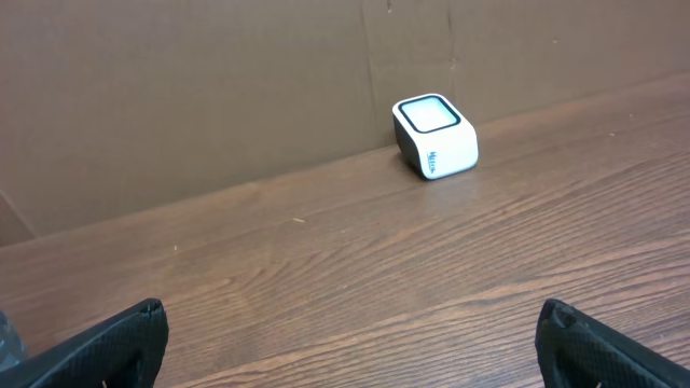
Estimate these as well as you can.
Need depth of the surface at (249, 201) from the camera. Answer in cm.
Looks like 55.9 cm.
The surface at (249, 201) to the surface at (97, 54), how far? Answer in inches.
That's roughly 12.0 in.
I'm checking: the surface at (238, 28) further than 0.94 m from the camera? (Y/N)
N
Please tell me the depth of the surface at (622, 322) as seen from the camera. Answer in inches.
Somewhere near 10.3 in.
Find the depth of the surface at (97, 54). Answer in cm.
The surface at (97, 54) sits about 50.7 cm away.
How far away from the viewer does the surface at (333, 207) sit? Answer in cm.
It's about 49.2 cm away.
